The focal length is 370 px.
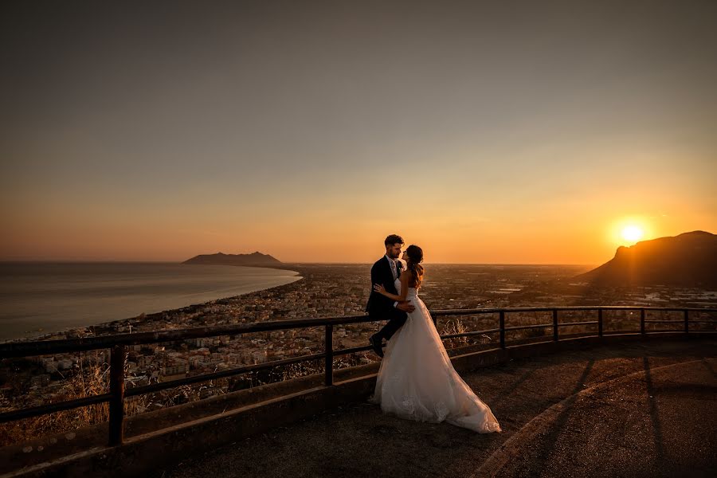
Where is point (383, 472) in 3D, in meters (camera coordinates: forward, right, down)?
(3.52, 0.24, 2.19)

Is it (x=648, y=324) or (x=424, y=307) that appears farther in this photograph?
(x=648, y=324)

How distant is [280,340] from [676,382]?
16280 mm

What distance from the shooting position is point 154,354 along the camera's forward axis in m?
15.9

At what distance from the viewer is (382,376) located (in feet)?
17.3

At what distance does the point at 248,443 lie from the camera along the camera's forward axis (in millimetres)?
4000

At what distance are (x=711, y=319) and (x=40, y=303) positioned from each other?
6520 centimetres

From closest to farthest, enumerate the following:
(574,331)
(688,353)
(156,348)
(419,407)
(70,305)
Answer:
(419,407), (688,353), (156,348), (574,331), (70,305)

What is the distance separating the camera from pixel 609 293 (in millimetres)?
48656

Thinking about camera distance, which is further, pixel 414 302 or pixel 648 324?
pixel 648 324

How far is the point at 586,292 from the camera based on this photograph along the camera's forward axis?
50.1m

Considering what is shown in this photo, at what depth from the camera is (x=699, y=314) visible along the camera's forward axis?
103 ft

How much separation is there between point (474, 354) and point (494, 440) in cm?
363

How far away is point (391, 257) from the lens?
550cm

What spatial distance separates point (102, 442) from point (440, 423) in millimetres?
3750

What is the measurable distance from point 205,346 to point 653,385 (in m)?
17.5

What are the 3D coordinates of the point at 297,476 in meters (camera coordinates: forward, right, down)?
(3.39, -0.55, 2.15)

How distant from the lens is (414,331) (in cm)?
518

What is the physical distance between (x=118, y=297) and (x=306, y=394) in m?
54.4

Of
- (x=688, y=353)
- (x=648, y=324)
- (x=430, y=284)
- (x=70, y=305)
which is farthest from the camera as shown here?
(x=430, y=284)

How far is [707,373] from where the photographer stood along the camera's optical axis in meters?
8.16

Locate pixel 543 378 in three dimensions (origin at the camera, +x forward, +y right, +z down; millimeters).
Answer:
(7328, 3622, 2719)
